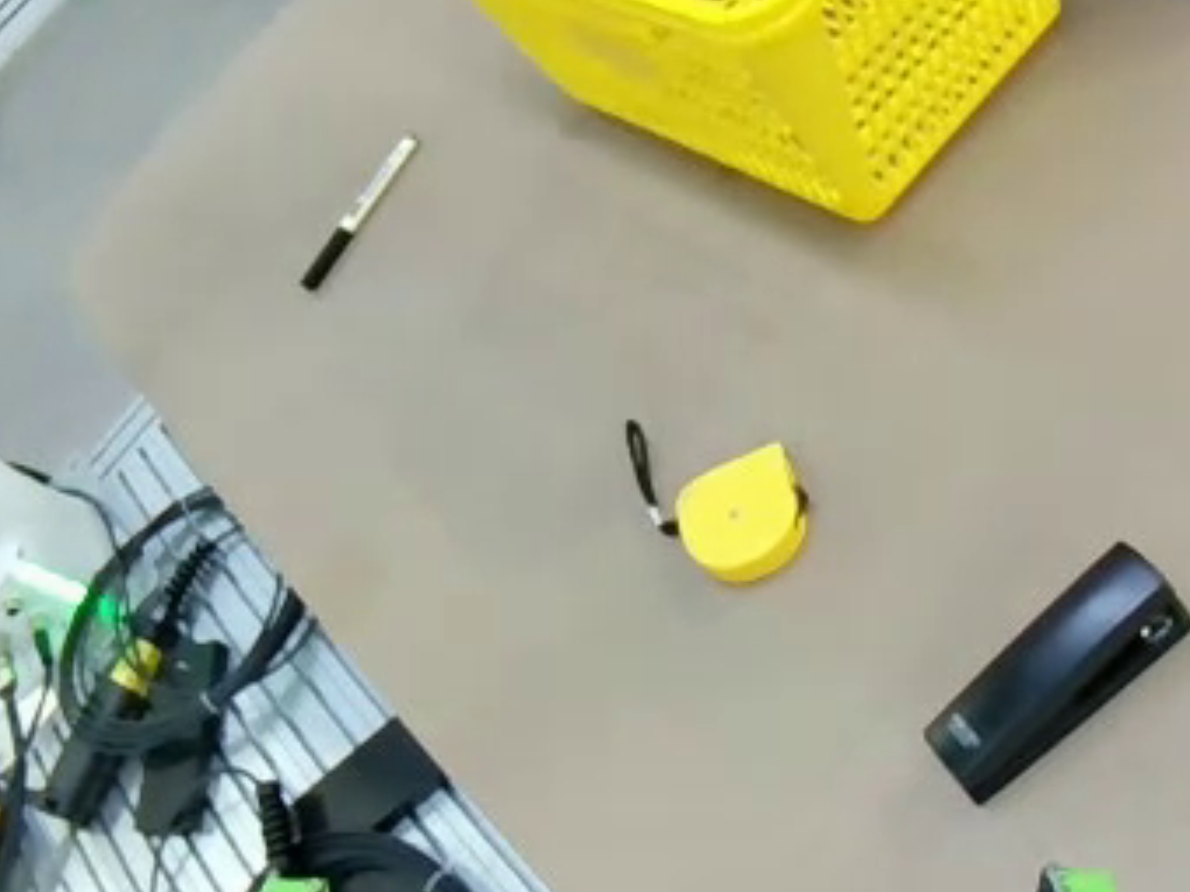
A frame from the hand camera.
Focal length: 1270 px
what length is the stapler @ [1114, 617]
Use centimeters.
That's around 11 centimeters.
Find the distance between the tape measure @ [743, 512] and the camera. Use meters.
That's 0.59 meters.
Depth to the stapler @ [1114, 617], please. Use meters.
Somewhere near 0.47 meters.
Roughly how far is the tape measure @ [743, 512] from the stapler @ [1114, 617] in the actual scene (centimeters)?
Roughly 19 centimeters in a straight line.
